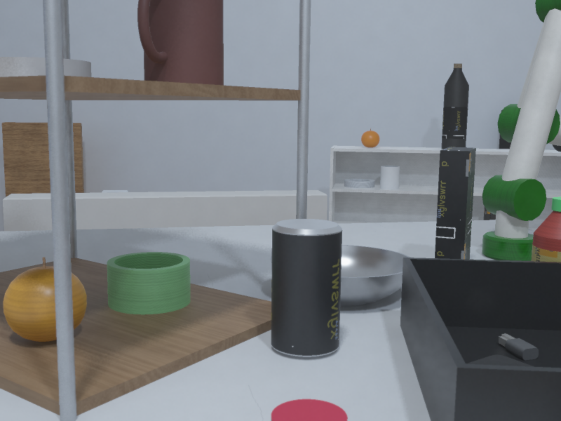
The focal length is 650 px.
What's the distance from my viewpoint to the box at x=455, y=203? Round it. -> 85 centimeters.
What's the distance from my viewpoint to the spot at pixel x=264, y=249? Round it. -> 107 centimeters.
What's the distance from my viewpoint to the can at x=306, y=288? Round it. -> 58 centimeters.
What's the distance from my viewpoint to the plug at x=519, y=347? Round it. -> 60 centimeters.
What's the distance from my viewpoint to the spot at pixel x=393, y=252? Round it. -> 84 centimeters.
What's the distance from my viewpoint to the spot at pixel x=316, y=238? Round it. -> 58 centimeters.
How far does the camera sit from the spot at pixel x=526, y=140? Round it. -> 100 centimeters.
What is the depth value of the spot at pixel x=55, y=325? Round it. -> 58 centimeters.
